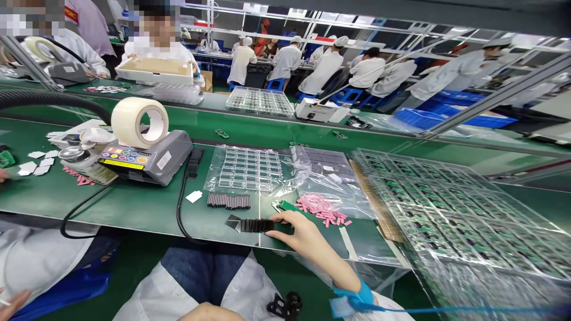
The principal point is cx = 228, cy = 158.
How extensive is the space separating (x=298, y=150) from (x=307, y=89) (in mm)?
3360

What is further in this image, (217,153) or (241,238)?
(217,153)

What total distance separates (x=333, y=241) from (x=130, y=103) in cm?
52.2

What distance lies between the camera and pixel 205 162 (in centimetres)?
43.1

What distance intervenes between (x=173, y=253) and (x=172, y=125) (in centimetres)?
84.3

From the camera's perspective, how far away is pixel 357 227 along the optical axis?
32.5 cm

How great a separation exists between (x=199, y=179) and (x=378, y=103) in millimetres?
5201

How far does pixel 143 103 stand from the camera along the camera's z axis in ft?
0.755

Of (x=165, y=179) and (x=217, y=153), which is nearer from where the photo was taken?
(x=165, y=179)

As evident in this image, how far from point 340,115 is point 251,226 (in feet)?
2.762

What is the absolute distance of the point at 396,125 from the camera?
0.822 metres

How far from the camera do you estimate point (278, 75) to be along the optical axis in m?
2.880

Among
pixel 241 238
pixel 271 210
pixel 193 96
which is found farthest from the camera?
pixel 193 96

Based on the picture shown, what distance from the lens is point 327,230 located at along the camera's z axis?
1.035ft

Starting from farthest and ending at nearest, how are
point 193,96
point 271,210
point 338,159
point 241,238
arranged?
point 193,96
point 338,159
point 271,210
point 241,238

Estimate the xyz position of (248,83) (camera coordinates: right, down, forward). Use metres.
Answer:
(0.426, -2.092, 2.941)

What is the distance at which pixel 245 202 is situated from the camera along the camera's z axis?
32.7 cm

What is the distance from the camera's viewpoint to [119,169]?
28.5 cm

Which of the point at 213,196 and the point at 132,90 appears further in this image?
the point at 132,90

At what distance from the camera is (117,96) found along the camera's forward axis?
0.770 metres

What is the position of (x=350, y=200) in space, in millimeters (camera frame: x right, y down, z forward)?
(317, 141, 363)

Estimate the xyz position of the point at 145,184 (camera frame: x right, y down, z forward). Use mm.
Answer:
(-211, 88, 359)

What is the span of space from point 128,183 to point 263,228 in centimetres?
35.6
